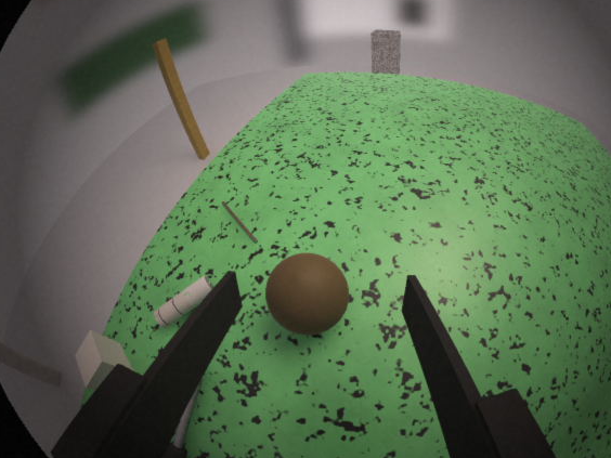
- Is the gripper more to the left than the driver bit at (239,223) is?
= No.
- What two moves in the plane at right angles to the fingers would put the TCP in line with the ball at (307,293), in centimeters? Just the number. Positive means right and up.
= -0.7, -0.3
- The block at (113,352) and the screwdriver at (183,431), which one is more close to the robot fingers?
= screwdriver
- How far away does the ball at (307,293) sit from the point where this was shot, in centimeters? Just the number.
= 12.5
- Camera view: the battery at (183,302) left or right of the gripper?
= left
